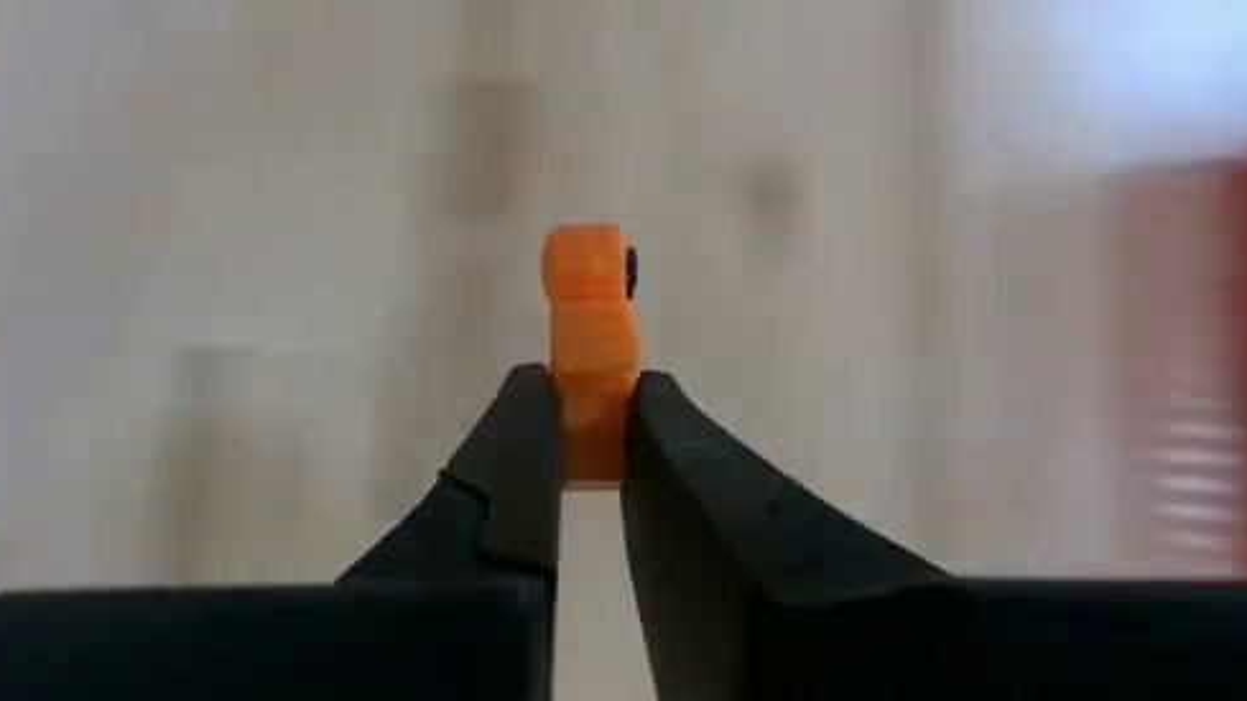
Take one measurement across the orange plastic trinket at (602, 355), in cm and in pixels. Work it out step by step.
Actual size ≈ 1.1 cm
Edges: (549, 359), (638, 353)
Apparent size = √((638 − 549)² + (359 − 353)²) = 89 px
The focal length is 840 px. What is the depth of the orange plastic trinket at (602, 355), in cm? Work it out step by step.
Depth = focal length × actual size / apparent size = 840 × 1.1 / 89 = 10.4 cm
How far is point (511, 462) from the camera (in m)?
0.079
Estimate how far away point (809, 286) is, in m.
0.195
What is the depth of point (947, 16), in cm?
21.3
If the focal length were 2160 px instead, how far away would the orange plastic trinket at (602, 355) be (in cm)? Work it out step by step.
Depth = focal length × actual size / apparent size = 2160 × 1.1 / 89 = 26.7 cm
